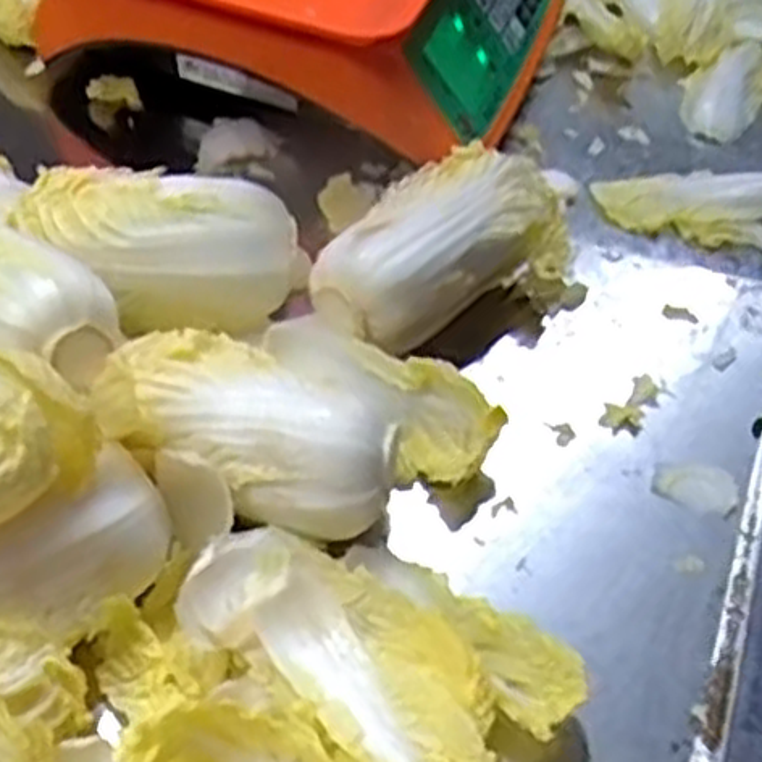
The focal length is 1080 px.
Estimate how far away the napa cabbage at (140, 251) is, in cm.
54.8
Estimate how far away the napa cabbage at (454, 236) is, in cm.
57.9
